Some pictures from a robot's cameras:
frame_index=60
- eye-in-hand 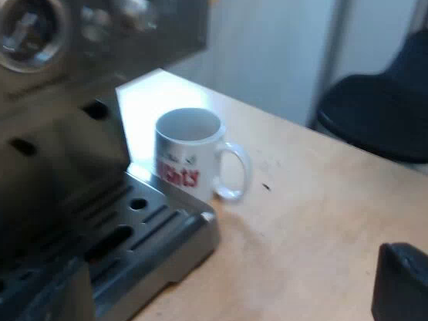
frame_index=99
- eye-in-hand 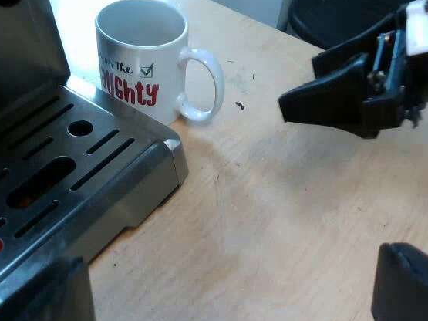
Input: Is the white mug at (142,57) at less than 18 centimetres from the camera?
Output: No
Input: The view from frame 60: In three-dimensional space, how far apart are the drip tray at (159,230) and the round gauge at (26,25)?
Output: About 24.1 centimetres
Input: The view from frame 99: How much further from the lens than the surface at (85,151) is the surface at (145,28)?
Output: About 10.3 centimetres
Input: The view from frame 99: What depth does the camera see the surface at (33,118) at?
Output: About 37.1 centimetres
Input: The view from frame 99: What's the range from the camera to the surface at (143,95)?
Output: About 42.5 centimetres
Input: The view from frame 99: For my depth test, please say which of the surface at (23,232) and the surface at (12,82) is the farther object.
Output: The surface at (12,82)
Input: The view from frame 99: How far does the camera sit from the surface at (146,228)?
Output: About 37.9 centimetres
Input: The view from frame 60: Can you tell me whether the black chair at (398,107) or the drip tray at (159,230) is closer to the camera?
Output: The drip tray
